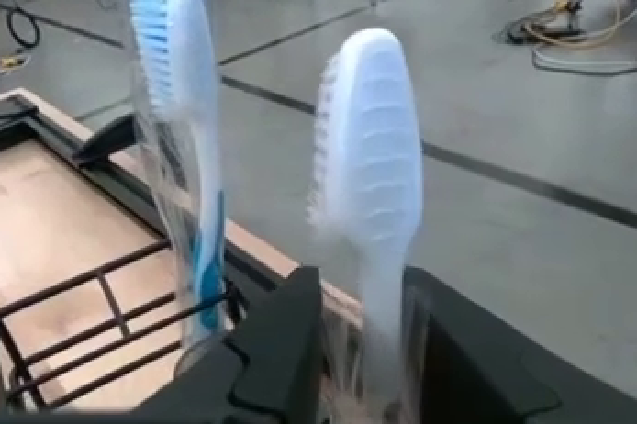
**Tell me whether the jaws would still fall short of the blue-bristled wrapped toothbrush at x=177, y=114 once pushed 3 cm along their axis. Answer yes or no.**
Yes.

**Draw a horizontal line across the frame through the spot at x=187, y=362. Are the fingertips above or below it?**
Above.

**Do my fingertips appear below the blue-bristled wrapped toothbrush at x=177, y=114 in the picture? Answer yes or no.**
Yes.

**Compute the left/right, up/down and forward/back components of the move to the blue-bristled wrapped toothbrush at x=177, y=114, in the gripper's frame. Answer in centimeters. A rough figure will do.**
Left: 4 cm, up: 2 cm, forward: 4 cm.

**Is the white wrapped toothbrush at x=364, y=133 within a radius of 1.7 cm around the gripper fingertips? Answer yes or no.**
No.

